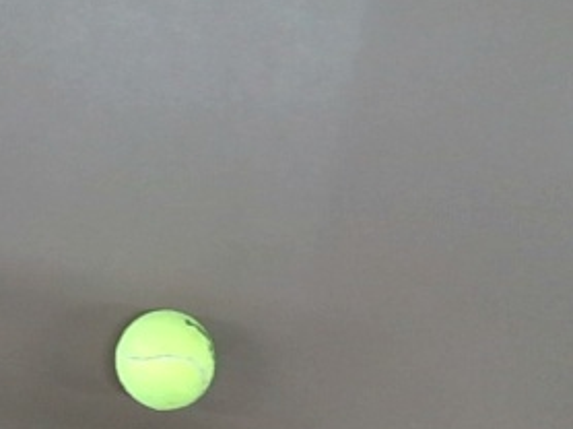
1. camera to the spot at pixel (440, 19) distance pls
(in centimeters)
57.1 centimeters
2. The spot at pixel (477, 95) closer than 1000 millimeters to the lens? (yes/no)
yes
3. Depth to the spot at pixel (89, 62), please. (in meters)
0.526 meters
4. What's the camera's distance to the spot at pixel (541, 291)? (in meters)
0.610 meters
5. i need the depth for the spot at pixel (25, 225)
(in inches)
20.8 inches
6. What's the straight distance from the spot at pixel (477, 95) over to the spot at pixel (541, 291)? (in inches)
5.9 inches
